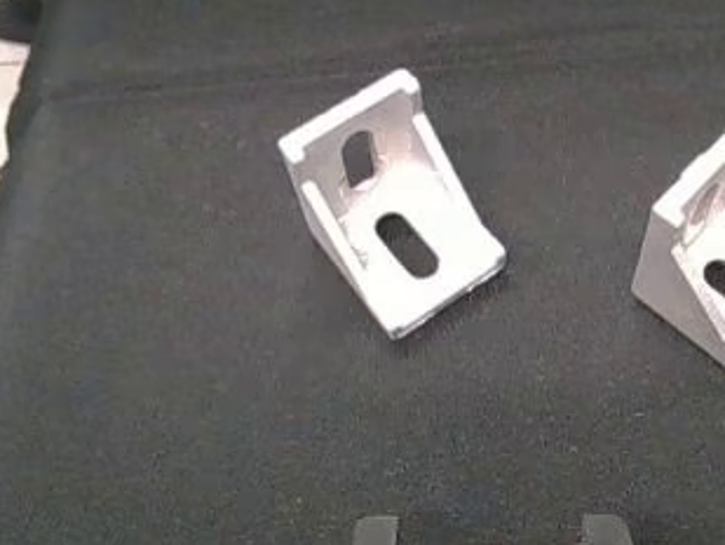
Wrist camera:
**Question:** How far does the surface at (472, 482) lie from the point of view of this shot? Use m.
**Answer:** 0.21m

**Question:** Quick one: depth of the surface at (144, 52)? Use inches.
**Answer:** 11in

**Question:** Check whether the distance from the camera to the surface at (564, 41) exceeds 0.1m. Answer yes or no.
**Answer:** Yes

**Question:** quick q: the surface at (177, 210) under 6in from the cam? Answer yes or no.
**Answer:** No

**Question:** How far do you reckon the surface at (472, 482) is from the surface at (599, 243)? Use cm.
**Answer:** 7cm

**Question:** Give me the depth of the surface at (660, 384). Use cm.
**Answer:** 21cm

